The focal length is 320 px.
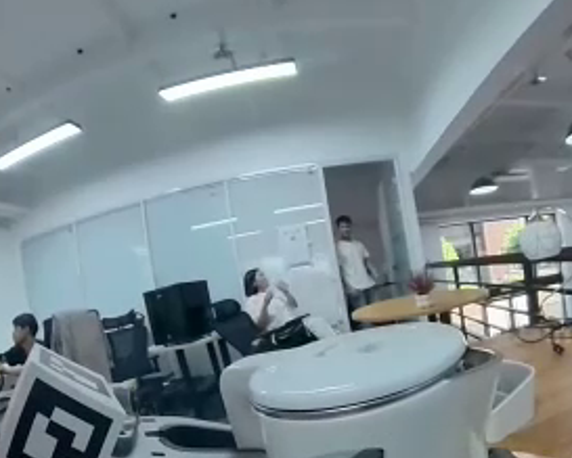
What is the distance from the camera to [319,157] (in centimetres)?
401.2

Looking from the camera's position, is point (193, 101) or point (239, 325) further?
point (193, 101)

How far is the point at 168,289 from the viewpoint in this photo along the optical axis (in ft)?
9.33

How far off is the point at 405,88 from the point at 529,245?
3.56 m

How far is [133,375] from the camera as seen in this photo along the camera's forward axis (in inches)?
118.00

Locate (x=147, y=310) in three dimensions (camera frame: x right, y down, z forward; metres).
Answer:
(-1.234, 0.655, 2.872)

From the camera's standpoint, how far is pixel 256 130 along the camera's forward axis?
13.734ft

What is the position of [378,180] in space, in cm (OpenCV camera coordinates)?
(119.8, -68.2, 426.2)

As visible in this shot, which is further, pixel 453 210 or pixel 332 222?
pixel 453 210

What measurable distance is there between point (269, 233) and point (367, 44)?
2.49 m

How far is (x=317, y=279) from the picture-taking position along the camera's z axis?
12.632ft

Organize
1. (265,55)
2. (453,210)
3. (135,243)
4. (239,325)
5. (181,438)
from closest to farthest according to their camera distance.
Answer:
1. (181,438)
2. (239,325)
3. (265,55)
4. (135,243)
5. (453,210)

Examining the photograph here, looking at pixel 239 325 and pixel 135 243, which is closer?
pixel 239 325

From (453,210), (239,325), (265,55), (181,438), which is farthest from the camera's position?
(453,210)

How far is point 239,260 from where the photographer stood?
4.01m

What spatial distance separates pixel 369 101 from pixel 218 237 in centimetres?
248.6

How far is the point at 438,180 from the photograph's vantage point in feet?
20.22

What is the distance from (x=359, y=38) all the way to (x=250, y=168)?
1.95 m

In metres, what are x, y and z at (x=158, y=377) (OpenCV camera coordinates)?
(-1.262, 1.285, 2.901)

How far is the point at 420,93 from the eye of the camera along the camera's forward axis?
3.16 m

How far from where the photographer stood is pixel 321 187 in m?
4.00

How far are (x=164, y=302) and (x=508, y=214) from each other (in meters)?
6.79

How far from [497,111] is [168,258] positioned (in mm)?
5414
